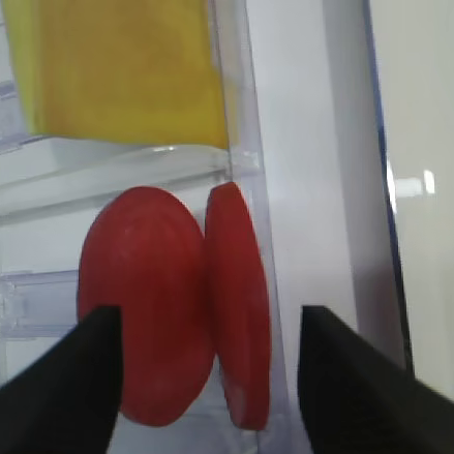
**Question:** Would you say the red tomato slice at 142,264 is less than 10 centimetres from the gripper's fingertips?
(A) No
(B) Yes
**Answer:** B

